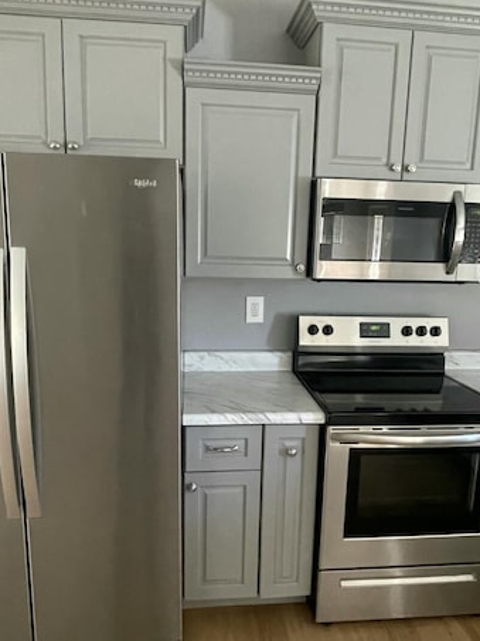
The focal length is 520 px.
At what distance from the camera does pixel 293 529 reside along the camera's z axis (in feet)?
6.86

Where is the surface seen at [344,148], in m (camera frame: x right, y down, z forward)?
(0.42, -0.70, 2.13)

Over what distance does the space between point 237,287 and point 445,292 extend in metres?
1.06

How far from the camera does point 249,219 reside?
2.14 meters

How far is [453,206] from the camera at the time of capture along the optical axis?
7.08 feet

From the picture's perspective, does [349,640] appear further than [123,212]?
Yes

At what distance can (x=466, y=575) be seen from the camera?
2163 millimetres

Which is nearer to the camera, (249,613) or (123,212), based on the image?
(123,212)

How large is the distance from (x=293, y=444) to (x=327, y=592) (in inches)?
25.3

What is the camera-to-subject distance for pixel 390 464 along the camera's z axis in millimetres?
2050

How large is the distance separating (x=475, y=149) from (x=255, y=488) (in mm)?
1668

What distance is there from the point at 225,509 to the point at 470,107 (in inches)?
75.4

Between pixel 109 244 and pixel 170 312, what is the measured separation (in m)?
0.29

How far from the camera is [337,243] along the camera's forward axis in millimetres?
2160

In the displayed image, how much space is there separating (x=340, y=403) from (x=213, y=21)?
176 cm

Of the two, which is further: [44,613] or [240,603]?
[240,603]

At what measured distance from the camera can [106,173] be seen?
5.19 feet

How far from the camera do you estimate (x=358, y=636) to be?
210cm

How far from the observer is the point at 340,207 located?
6.99ft

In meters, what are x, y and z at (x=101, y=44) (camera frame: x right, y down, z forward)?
(-0.51, -1.02, 1.94)

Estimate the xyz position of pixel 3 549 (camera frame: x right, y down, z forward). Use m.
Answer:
(-0.81, 0.78, 1.77)
